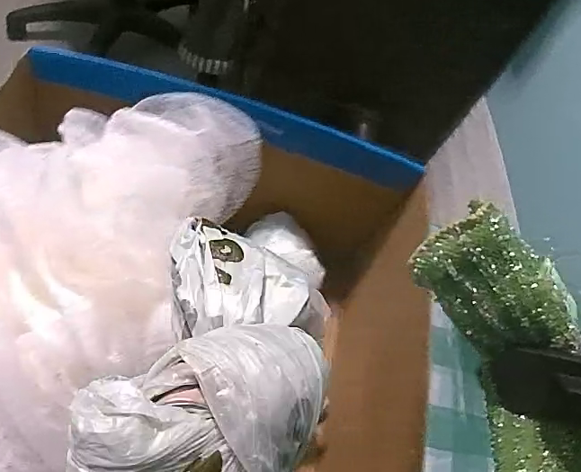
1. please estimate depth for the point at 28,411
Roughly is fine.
The camera is separated from the point at 28,411 by 14 cm.
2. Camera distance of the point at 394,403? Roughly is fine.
The camera is separated from the point at 394,403 by 25 cm.
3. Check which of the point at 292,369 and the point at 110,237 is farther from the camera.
As for the point at 292,369 and the point at 110,237, the farther away is the point at 110,237.
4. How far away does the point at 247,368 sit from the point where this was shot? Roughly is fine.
Looking through the camera, the point at 247,368 is about 10 cm away.
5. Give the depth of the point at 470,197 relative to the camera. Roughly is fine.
Judging by eye, the point at 470,197 is 114 cm from the camera.
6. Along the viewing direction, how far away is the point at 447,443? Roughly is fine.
In this image, the depth of the point at 447,443 is roughly 35 cm.
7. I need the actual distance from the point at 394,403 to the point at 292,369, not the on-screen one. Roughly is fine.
Between the point at 394,403 and the point at 292,369, the distance is 17 cm.
